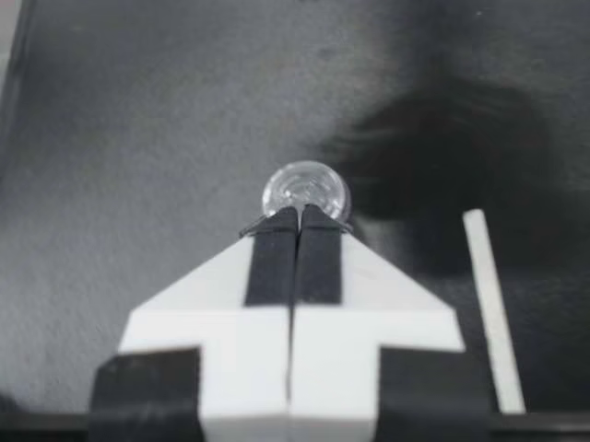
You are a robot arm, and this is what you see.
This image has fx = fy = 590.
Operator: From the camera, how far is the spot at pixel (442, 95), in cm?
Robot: approx. 35.0 cm
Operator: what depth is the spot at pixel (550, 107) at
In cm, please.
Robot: approx. 32.7 cm
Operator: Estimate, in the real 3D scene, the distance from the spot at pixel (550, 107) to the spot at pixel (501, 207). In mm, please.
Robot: approx. 68 mm
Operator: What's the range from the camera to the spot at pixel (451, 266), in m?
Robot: approx. 0.304 m
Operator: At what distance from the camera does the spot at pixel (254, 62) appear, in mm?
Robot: approx. 402 mm
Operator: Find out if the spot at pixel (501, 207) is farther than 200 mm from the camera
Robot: yes
